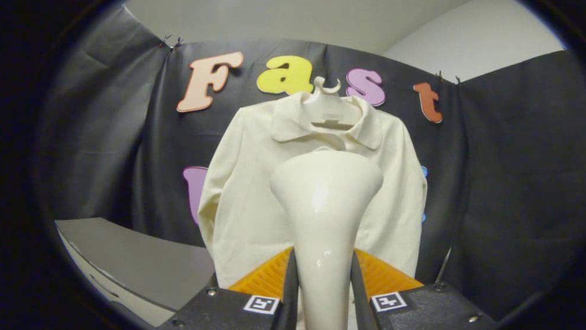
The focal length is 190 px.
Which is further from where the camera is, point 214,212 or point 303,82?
point 303,82

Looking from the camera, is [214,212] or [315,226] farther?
[214,212]

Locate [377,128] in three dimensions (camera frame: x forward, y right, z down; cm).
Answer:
(37.0, 17.5, -8.9)

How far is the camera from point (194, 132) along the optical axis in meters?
0.662

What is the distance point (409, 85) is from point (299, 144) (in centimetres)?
85.9

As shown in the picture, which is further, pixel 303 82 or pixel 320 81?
pixel 303 82

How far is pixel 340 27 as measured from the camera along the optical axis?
1.455m

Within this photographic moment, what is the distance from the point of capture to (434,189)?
26.73 inches

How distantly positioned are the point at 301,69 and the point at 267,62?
156 mm

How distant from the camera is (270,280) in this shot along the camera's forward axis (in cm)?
9.2

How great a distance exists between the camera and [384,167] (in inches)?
13.80

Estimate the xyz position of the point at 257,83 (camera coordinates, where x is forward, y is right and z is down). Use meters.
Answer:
(0.708, -0.157, -0.375)

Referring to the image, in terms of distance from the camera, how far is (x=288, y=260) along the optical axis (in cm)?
12.0

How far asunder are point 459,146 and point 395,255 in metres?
0.827

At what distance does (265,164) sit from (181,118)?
56.8 cm

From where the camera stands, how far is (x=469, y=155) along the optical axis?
2.305ft

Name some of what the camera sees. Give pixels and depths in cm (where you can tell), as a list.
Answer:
- grey tabletop [140, 265]
- garment steamer [325, 212]: 12.3 cm
- white hanger [328, 107]
- cream collared shirt [240, 207]: 30.8 cm

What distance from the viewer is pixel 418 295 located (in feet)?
0.170
